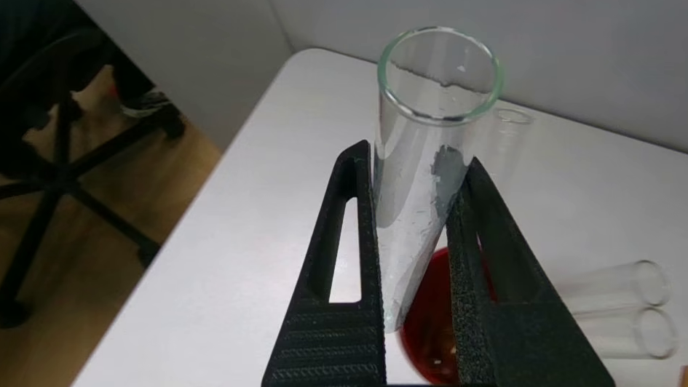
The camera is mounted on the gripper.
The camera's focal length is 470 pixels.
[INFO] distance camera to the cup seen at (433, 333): 29.9 centimetres.
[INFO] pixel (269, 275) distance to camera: 39.2 centimetres.
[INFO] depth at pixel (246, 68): 62.2 centimetres.
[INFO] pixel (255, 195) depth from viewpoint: 42.7 centimetres.
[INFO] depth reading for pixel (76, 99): 169.4 centimetres.
